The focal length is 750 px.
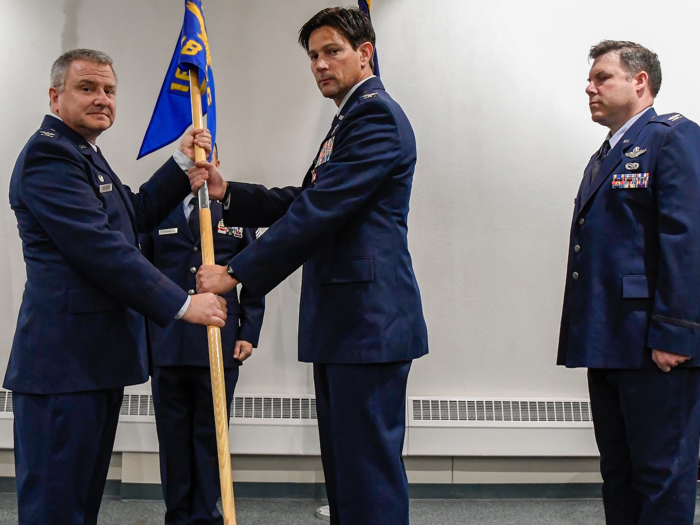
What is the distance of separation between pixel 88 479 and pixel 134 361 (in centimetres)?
32

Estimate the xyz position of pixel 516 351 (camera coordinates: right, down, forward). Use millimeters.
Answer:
(866, 467, 3954)

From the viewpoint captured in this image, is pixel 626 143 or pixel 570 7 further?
pixel 570 7

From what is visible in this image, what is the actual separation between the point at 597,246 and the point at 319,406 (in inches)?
36.8

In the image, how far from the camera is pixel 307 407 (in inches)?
146

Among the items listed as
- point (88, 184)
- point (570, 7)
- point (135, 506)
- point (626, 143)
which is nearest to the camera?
point (88, 184)

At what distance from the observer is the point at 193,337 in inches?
114

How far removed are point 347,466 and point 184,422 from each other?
1.21m

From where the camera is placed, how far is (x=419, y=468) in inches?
150

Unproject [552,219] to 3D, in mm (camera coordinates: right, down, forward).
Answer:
(1065, -225, 4038)

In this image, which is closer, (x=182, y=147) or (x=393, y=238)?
(x=393, y=238)

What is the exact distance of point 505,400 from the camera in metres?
3.88

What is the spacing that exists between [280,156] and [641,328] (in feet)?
7.38

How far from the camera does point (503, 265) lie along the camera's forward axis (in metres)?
3.99

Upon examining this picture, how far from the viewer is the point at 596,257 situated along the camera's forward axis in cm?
223

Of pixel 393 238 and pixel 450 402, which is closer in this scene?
pixel 393 238

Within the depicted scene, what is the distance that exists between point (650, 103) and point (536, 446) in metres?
2.01

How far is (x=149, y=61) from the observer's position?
12.7 feet

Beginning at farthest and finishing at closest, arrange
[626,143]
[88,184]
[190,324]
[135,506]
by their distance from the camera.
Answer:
1. [135,506]
2. [190,324]
3. [626,143]
4. [88,184]

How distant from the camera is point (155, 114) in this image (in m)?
2.80

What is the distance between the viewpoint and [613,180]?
7.32 feet

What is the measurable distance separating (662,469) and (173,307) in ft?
4.52

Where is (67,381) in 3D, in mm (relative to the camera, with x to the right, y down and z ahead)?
(-694, 293, 1804)
